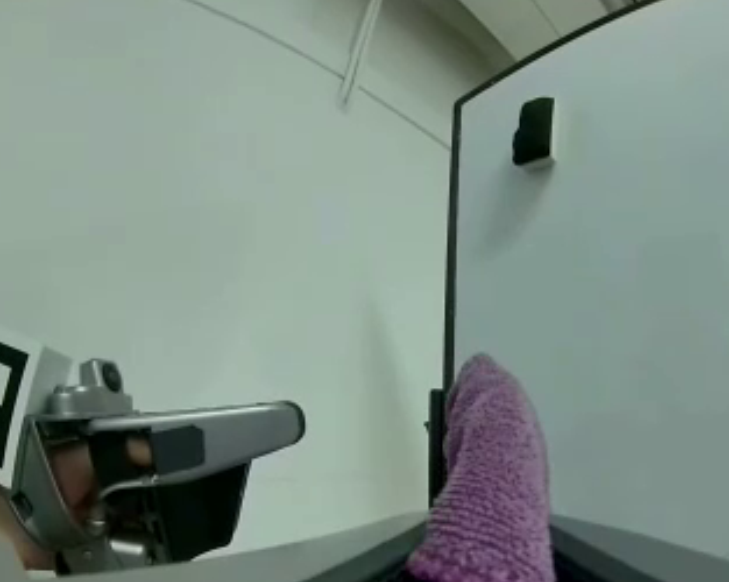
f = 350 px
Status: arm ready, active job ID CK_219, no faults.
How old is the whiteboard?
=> Can't tell from the photo.
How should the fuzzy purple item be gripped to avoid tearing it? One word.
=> Gently
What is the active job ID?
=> The active job ID is CK_219.
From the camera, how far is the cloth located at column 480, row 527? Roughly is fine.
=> ~5 cm
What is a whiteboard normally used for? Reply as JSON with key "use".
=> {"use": "writing and drawing with dry-erase markers"}
